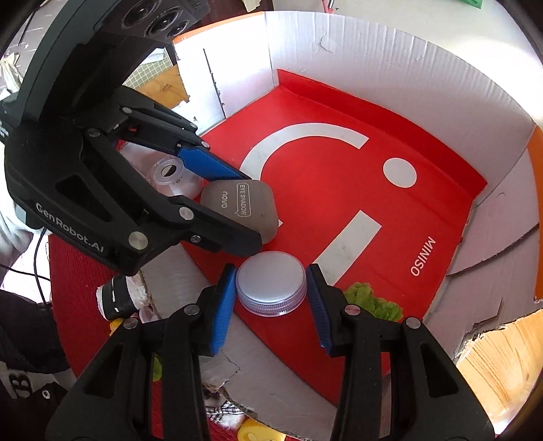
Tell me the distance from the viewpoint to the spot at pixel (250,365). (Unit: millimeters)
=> 109 millimeters.
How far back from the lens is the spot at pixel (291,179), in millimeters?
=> 170 millimeters.
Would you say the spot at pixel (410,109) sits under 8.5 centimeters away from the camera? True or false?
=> False.
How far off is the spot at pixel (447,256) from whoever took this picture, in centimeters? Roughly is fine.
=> 11 centimeters.
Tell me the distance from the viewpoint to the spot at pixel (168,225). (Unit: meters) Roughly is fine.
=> 0.07 meters.
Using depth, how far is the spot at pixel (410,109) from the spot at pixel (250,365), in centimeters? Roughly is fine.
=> 24 centimeters.
